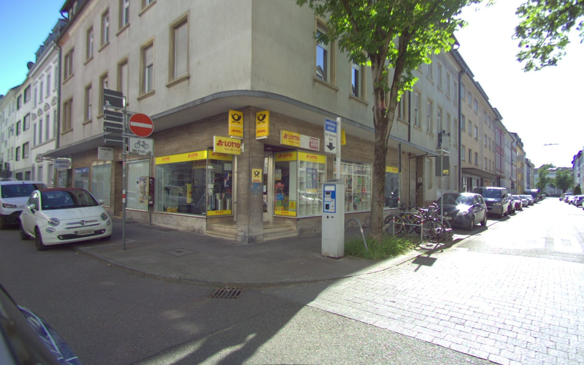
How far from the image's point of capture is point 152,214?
11.6m

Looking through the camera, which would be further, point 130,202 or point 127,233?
point 130,202

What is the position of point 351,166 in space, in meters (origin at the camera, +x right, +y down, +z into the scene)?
(2.56, -0.60, 12.18)

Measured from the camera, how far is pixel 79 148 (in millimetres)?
16996

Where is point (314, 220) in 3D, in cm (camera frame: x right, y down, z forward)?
(91, 127, 1009)

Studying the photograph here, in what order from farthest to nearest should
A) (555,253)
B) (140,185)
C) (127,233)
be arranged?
(140,185), (127,233), (555,253)

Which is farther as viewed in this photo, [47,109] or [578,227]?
[47,109]

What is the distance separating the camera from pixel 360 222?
22.4 feet

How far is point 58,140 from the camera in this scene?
21.7 meters

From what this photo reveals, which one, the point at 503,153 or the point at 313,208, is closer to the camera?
the point at 313,208

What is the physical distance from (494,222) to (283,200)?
12.4 m

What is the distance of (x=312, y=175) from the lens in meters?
10.1

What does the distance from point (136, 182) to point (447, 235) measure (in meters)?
11.8

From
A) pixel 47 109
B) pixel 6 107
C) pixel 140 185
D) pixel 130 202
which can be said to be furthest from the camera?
pixel 6 107

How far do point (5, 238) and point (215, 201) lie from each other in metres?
6.25

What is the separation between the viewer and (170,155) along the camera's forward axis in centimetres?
1079

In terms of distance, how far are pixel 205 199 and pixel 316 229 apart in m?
3.77

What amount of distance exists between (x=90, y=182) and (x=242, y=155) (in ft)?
36.3

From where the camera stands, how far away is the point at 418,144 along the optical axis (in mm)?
14837

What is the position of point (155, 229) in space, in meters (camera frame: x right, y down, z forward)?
(-4.44, 1.58, 10.23)

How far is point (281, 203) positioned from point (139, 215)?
6.29 metres

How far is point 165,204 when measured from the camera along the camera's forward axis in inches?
463

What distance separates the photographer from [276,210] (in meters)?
10.0
